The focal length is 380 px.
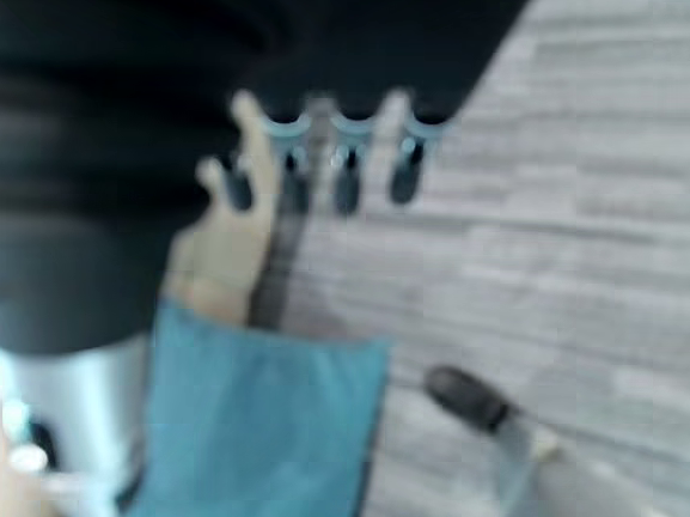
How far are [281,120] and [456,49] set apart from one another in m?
0.06

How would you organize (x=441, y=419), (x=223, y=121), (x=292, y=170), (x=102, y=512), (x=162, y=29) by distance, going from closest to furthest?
(x=162, y=29), (x=223, y=121), (x=292, y=170), (x=102, y=512), (x=441, y=419)

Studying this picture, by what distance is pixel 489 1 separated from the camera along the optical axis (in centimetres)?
6.9

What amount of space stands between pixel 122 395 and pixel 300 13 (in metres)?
0.11

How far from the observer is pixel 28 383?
3.72 inches

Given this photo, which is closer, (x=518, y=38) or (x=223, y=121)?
(x=223, y=121)

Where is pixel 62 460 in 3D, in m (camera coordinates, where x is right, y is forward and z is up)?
(-0.095, 0.122, -0.068)

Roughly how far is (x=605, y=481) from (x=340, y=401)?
0.32 m

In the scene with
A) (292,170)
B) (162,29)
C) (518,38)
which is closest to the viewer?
(162,29)

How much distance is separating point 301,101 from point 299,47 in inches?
1.10

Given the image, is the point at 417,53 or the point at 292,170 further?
the point at 292,170

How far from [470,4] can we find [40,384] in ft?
0.43

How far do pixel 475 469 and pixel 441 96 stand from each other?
1.783 ft

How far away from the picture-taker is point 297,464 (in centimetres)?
42.4

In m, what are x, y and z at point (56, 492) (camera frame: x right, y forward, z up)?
(-0.110, 0.137, -0.089)

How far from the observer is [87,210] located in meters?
0.07

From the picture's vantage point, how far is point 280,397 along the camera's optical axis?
411 mm

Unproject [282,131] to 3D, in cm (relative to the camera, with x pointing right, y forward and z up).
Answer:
(-2.1, 12.9, 4.3)

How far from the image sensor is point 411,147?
0.13m

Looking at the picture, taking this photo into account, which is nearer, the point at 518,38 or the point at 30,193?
the point at 30,193

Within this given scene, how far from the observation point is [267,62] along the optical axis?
2.77 inches

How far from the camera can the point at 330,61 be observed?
78 millimetres

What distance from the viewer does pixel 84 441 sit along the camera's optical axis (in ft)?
0.37
